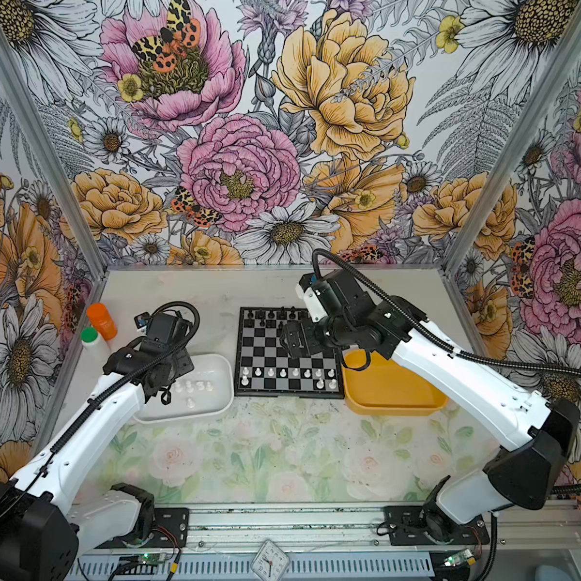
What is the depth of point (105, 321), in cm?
101.1
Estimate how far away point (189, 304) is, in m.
0.709
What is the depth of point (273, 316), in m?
1.093
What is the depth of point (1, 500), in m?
0.395
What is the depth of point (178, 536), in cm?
73.5
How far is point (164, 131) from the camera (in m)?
0.940
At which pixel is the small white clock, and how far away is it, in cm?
(269, 563), 69.5 cm
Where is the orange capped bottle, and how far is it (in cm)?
(99, 313), 98.7 cm
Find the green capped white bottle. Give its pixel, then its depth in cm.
(93, 347), 95.2 cm
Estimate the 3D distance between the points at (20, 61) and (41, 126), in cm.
14.0
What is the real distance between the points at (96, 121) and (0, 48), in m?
0.216
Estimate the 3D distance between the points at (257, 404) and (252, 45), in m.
0.828
